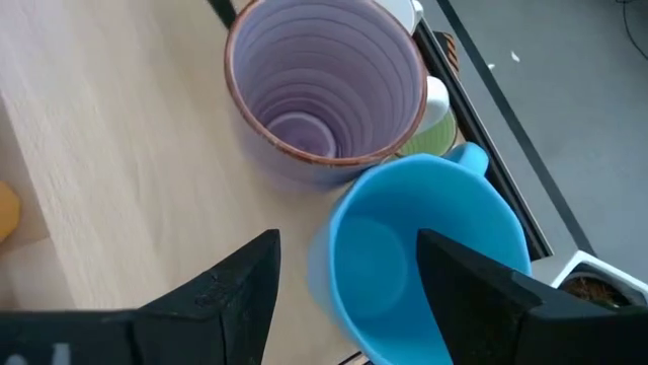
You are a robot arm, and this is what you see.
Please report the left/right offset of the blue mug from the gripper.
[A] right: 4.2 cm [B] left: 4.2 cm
[A] right: 4.2 cm
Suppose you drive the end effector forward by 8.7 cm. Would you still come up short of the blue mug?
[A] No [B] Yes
[A] No
